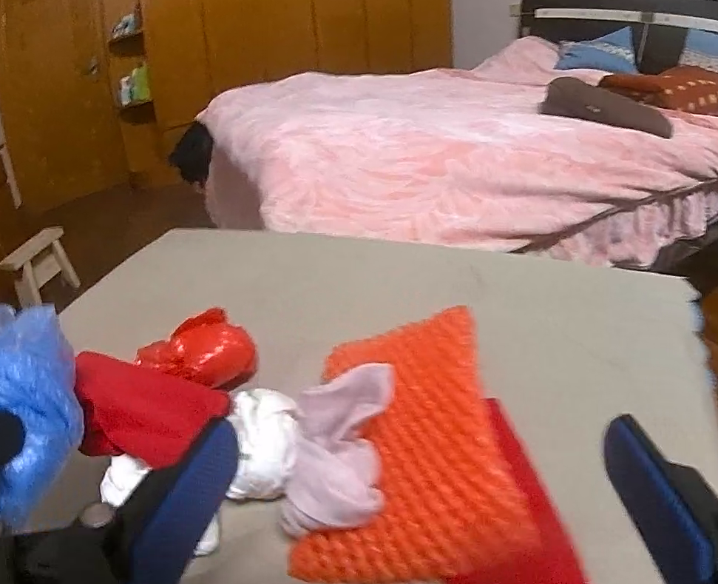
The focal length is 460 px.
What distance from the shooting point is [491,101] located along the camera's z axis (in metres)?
1.19

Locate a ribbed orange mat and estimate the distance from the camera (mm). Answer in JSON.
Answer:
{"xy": [444, 449], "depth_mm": 189}

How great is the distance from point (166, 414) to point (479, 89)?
1521 millimetres

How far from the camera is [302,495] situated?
0.17 meters

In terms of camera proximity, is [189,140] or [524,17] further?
[524,17]

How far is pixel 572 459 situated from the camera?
0.679 ft

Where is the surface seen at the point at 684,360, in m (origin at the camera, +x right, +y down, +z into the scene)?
(0.223, 0.048, 0.252)

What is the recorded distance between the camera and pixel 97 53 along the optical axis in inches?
103.04

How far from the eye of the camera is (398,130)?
709 millimetres

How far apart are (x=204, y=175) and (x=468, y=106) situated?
3.665 feet

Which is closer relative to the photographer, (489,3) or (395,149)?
(395,149)

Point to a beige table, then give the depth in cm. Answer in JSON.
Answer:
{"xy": [421, 272], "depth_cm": 39.1}

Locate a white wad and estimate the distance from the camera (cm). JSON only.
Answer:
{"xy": [266, 449], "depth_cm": 19.4}

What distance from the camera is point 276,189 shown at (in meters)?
0.64

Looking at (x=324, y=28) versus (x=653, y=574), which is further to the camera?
(x=324, y=28)

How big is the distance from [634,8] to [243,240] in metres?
2.40

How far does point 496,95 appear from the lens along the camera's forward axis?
1297 mm

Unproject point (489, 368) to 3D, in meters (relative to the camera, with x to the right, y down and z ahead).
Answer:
(0.082, 0.049, 0.277)

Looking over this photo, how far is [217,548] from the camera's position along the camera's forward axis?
18.8 cm

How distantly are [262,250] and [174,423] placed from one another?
11.34 inches
